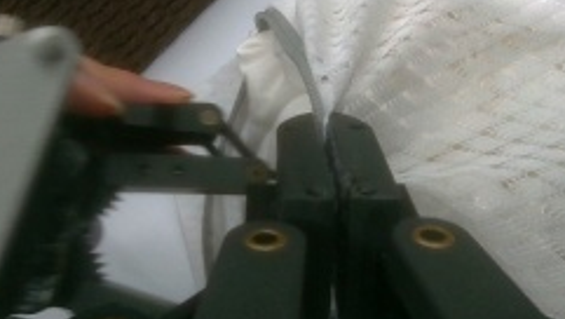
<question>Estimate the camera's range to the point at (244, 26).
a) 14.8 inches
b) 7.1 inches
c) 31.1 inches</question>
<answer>a</answer>
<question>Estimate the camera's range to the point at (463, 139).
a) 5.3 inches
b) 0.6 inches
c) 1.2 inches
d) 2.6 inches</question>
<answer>a</answer>
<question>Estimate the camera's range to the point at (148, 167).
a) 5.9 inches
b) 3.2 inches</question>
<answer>a</answer>
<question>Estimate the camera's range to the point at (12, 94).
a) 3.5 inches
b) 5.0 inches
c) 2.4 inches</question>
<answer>a</answer>
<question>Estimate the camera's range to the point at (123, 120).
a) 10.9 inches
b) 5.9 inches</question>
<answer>b</answer>
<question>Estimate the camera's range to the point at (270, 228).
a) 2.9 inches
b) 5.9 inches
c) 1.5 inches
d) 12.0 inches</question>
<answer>a</answer>
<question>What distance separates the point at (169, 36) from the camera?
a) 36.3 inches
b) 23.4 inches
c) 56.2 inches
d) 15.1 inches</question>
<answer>d</answer>
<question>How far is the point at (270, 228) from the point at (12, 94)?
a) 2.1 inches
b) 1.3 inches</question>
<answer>a</answer>
